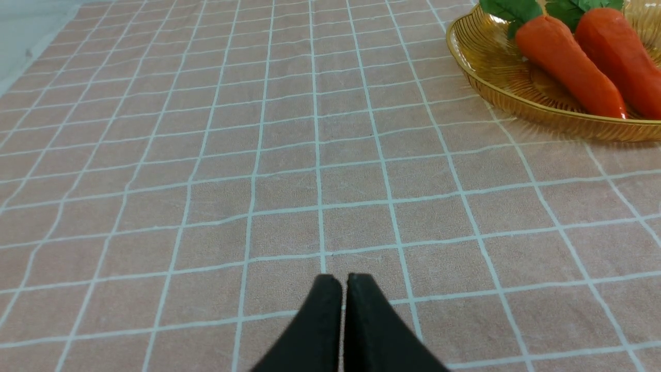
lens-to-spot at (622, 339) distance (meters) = 0.226
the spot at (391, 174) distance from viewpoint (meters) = 0.334
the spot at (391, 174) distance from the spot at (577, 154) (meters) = 0.130
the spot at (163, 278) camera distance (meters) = 0.283
